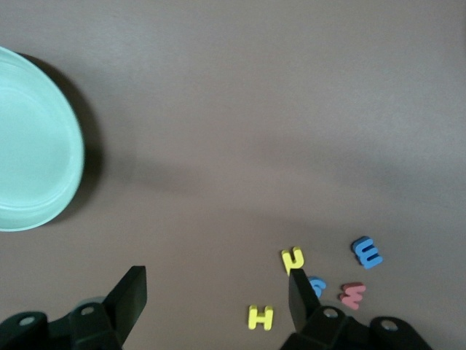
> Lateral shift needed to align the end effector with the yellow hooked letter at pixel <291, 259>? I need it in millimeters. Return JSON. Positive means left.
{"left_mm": -79}
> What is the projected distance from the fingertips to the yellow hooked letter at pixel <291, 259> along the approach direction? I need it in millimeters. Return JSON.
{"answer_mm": 178}
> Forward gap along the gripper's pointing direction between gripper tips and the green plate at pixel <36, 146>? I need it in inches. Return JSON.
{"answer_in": 6.1}
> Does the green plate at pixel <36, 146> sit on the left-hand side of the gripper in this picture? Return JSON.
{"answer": true}
